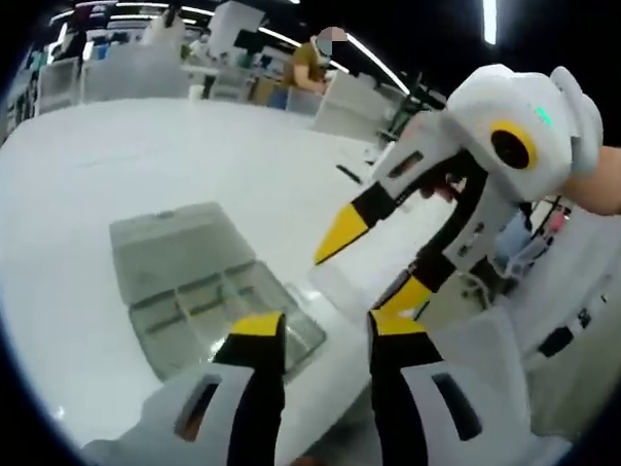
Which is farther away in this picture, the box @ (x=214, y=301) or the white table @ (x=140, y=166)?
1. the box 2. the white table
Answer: 2. the white table
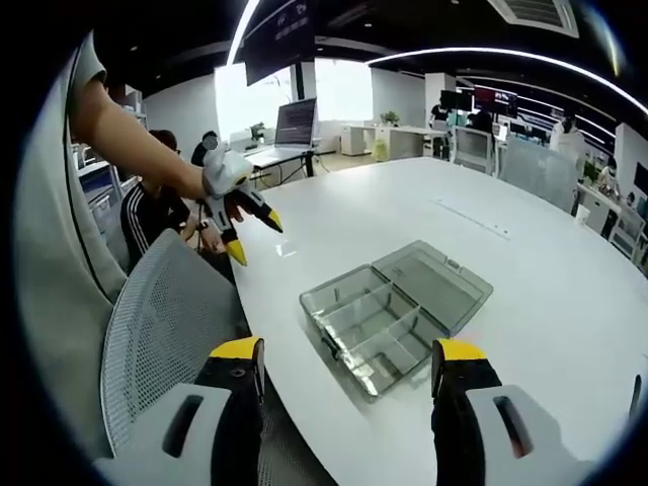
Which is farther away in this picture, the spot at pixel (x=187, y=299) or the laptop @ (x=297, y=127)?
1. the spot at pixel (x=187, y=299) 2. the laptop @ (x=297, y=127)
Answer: 2. the laptop @ (x=297, y=127)
